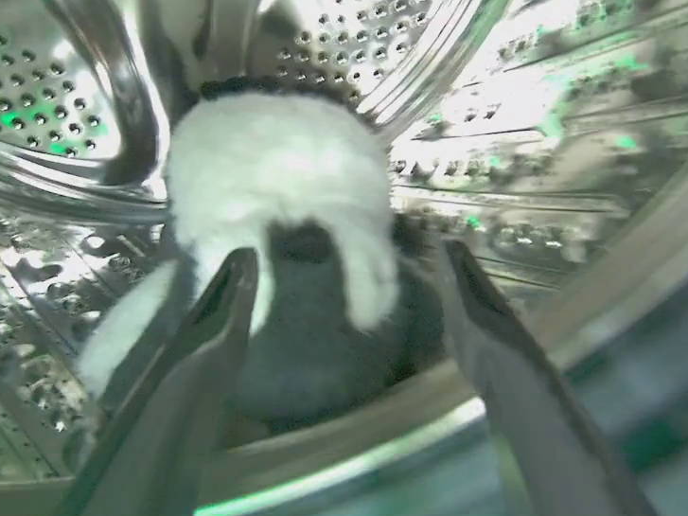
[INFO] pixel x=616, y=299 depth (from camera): 123 mm.
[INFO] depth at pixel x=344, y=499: 139 mm.
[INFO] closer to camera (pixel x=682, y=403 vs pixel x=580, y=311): Pixel x=682, y=403.
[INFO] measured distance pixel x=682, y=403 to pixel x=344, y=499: 92 mm.
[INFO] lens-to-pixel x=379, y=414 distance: 154 mm.
